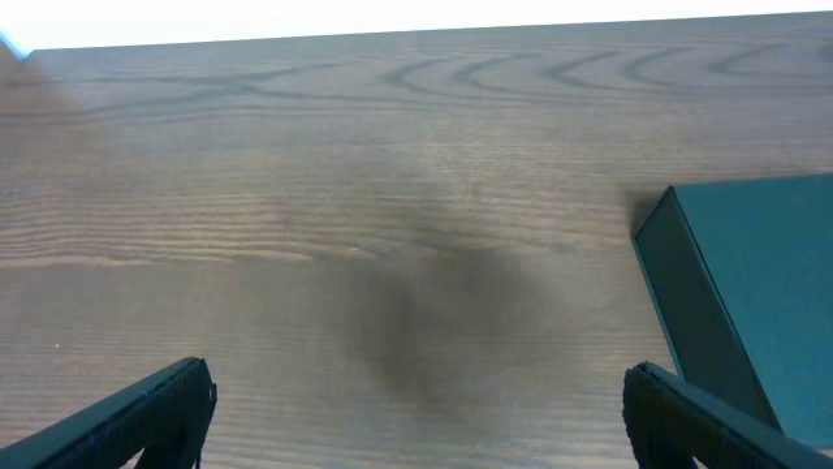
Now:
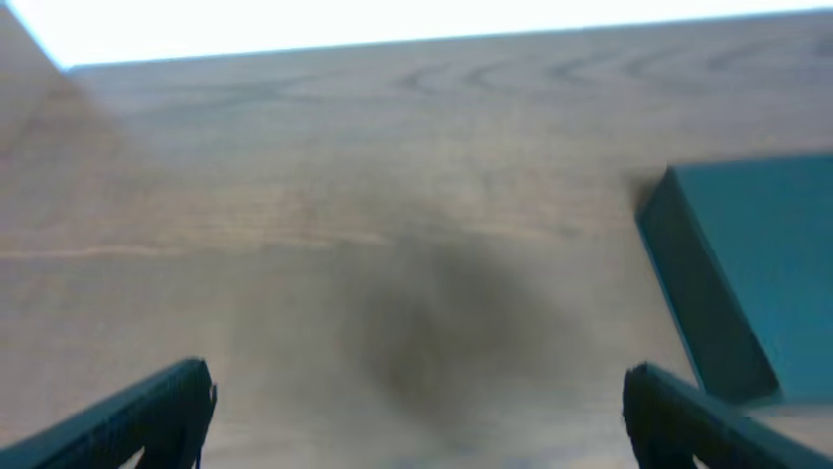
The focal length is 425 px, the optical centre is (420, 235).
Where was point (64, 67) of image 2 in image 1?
[23, 52]
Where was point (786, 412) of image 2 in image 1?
hidden
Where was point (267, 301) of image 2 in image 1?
[240, 320]
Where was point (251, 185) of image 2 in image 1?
[225, 190]
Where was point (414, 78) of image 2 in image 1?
[401, 75]
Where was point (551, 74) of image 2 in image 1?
[546, 74]
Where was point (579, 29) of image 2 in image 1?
[576, 24]
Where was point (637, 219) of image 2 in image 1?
[633, 236]
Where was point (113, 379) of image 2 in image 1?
[72, 407]
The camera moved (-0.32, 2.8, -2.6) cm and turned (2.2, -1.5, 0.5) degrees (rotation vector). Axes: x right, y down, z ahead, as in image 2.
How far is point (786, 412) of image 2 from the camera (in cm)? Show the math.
In image 1: hidden, so can't triangulate
Depth by eye ≈ 30.8 cm
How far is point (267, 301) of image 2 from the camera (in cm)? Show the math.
In image 1: (240, 320)
Lens distortion: small
Corrected for the turn = (240, 320) rotated by (-2.2, 1.5, -0.5) degrees = (252, 338)
Parallax in y = 338 - 301 = 37 px
Pixels from centre = 338 - 235 = 103 px
Depth = (focal length · move down - pixels from centre · move ahead) / parallax = (425 · 2.8 - 103 · (-2.6)) / 37 = (1190 - (-267.8)) / 37 = 1457.8 / 37 = 39.4 cm
